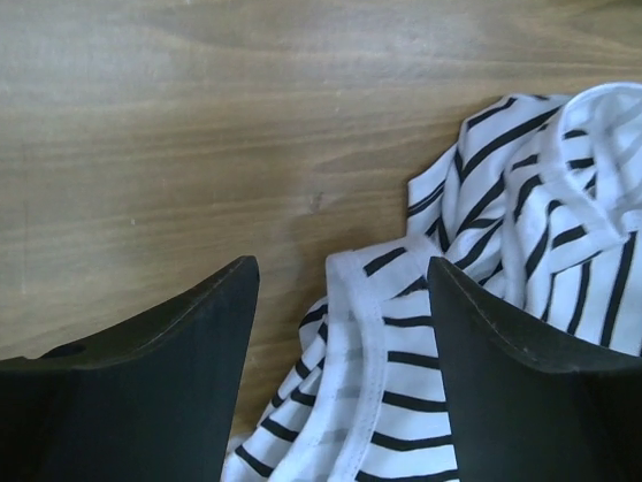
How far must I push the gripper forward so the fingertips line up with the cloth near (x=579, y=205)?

52 mm

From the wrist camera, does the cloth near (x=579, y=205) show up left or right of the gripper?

right

